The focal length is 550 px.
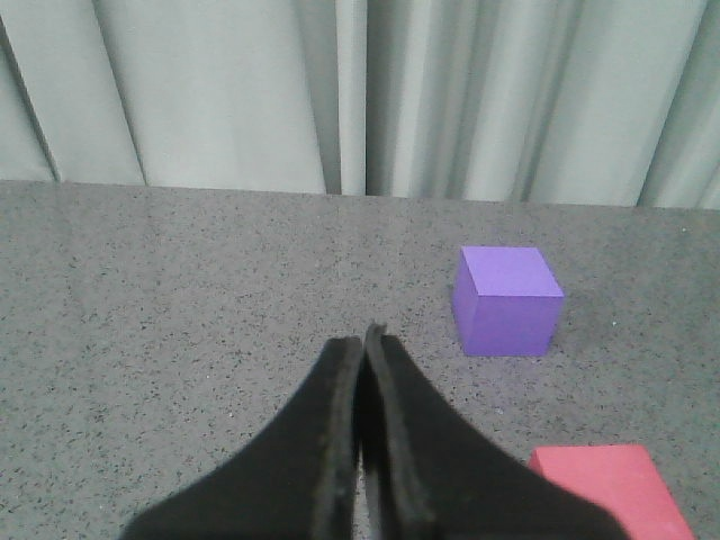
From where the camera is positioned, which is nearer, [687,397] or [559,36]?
[687,397]

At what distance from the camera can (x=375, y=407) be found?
0.096 meters

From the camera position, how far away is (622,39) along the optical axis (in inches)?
21.11

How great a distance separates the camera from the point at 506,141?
588mm

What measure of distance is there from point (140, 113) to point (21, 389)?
0.306 m

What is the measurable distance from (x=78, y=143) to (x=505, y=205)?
0.458 m

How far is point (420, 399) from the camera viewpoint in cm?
8.9

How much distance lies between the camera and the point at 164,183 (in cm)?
61.4

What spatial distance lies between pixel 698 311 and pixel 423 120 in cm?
31.2

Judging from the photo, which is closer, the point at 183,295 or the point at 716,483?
the point at 716,483

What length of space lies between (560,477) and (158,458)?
22.9 centimetres

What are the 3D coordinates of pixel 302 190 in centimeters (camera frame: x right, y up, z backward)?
(-6.6, 6.1, -61.5)

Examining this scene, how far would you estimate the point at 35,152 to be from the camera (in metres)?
0.588

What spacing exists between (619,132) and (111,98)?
0.517 m

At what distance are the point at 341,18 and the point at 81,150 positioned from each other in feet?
0.987

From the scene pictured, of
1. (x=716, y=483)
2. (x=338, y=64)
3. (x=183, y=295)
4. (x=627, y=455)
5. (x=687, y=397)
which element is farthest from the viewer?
(x=338, y=64)

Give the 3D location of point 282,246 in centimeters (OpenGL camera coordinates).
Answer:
(-7.4, -0.2, -52.5)

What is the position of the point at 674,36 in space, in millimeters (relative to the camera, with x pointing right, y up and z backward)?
(293, 195, -520)

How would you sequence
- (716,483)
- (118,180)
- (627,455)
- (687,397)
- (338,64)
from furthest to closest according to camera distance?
(118,180)
(338,64)
(687,397)
(716,483)
(627,455)

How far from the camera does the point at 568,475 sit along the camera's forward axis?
0.272 meters

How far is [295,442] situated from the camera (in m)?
0.075

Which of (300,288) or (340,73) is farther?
(340,73)

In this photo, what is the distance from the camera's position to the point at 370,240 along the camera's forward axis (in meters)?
0.541
